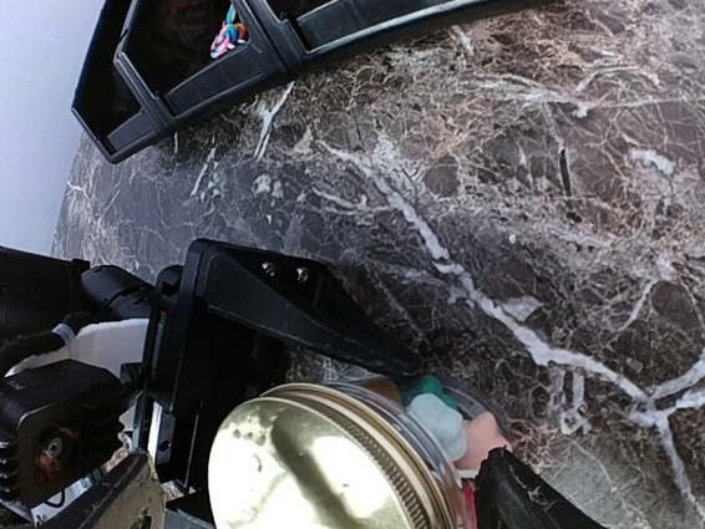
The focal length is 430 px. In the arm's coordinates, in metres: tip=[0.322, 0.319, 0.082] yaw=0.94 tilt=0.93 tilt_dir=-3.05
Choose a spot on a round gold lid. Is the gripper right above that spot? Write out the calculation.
Round gold lid: pixel (308, 483)
Spot straight below the gripper: (325, 475)
Offset right in the image ≈ -0.006 m
Offset up in the image ≈ -0.003 m
Image right, in the arm's axes = (cos(yaw), sin(yaw)) = (cos(0.94), sin(0.94)) = (0.590, 0.808)
Image up, in the arm's axes = (-sin(yaw), cos(yaw)) = (-0.808, 0.590)
Move = offset right × image right + offset up × image up = -0.006 × (0.590, 0.808) + (-0.003) × (-0.808, 0.590) = (-0.001, -0.007) m
Goal = tip + move = (0.322, 0.319) + (-0.001, -0.007) = (0.321, 0.312) m
Length of the move = √((-0.001)² + (-0.007)²) = 0.007 m
Lined up (within 0.02 m)? 0.007 < 0.02, so yes
